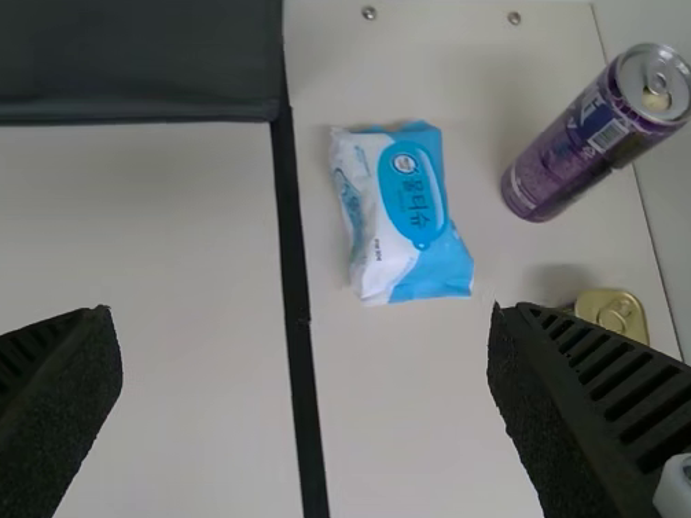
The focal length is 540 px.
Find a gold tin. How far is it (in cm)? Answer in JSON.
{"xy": [612, 313], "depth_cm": 38.6}
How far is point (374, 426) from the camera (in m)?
0.385
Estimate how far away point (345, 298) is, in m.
0.407
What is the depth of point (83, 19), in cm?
32.3
